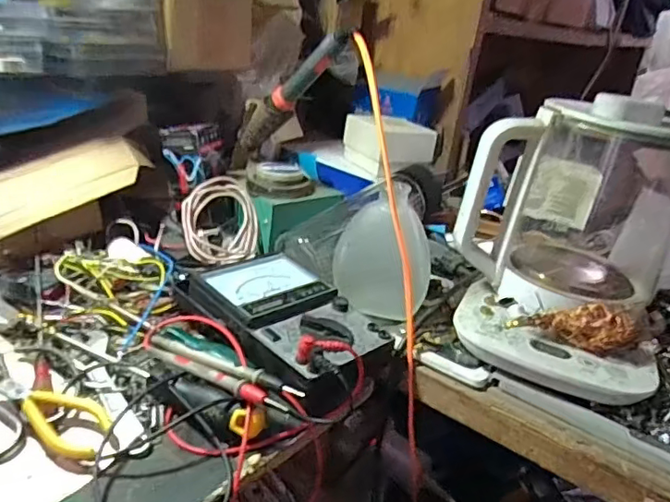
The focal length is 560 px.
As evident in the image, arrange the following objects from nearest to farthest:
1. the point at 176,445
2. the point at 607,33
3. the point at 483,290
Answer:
the point at 176,445 → the point at 483,290 → the point at 607,33

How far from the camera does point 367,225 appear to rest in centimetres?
54.2

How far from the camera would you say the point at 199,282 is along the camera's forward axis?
49.6 cm

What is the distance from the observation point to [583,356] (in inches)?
18.63

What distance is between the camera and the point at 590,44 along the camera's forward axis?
1.465 m

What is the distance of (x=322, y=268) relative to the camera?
0.557 meters

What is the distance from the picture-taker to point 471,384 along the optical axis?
0.480m

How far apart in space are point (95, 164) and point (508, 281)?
17.22 inches

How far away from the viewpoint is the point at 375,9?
1.032 meters

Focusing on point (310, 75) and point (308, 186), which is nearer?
point (310, 75)

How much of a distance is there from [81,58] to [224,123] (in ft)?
0.759

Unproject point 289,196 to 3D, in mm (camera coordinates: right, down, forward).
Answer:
(-52, -63, 631)

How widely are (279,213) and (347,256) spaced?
0.375ft

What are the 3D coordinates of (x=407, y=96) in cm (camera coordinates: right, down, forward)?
(12.3, -26.6, 96.3)

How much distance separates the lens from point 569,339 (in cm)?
48.4

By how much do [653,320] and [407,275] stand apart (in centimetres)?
27.1

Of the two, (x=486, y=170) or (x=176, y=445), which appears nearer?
(x=176, y=445)

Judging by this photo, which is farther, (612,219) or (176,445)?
(612,219)

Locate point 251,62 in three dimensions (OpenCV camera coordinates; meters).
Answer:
(-0.107, -0.243, 0.713)

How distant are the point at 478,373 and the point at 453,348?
35mm

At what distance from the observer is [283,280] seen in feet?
1.754

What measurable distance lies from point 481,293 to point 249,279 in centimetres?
22.4

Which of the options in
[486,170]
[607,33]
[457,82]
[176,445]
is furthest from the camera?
[607,33]
